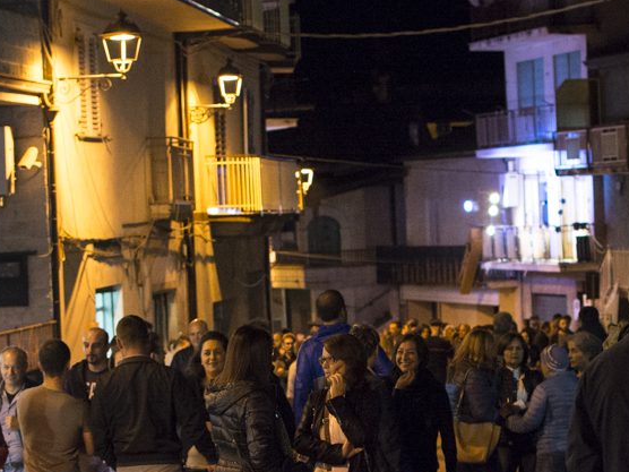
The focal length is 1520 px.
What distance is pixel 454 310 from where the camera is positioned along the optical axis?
60.5 m

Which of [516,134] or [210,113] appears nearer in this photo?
[210,113]

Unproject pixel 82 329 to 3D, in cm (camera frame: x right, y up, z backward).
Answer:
(-344, -140, -2281)

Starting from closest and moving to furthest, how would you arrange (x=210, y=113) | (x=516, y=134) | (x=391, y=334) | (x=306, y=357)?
(x=306, y=357) < (x=391, y=334) < (x=210, y=113) < (x=516, y=134)

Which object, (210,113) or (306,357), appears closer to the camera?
(306,357)

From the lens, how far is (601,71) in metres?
45.6

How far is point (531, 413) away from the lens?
12.3 m

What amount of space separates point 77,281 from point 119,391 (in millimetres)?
12274

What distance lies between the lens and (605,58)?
45020 millimetres

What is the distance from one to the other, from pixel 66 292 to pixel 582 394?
1646cm

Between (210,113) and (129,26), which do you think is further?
(210,113)

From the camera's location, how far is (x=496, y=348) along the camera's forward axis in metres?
12.8

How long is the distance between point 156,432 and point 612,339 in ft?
10.5

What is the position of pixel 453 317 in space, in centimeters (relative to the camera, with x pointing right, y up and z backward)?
(555, -326, -6077)

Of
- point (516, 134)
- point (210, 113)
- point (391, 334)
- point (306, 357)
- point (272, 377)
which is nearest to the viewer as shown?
point (272, 377)

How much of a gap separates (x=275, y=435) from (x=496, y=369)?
4.06 m

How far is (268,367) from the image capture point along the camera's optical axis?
30.3 ft

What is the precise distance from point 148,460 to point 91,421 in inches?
18.8

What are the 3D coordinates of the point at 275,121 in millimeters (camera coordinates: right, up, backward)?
(-1084, 3197, -42938)

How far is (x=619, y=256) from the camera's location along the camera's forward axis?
146 ft

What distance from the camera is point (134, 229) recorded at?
25396mm

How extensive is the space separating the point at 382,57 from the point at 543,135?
15.0 meters

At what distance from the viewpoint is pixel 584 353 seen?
12147 mm
